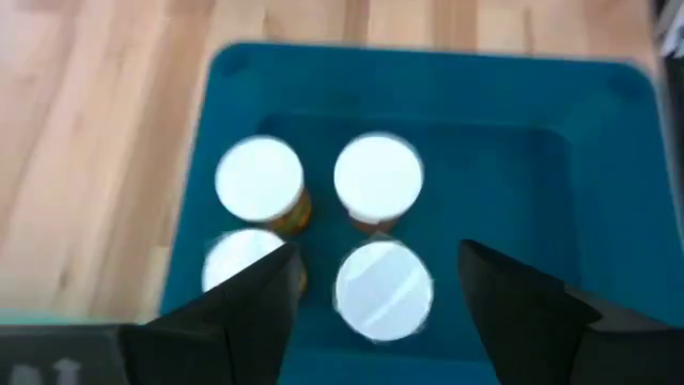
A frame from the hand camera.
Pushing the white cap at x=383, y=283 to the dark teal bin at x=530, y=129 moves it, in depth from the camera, farther
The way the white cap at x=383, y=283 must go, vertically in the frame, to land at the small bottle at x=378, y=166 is up.
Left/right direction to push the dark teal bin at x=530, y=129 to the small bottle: left.
